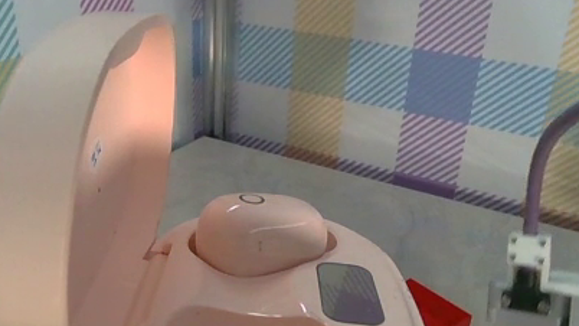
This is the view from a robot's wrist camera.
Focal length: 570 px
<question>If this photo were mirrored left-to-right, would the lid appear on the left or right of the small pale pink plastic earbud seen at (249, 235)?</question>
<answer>right</answer>
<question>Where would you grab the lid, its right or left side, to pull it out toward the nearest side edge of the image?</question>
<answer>left</answer>
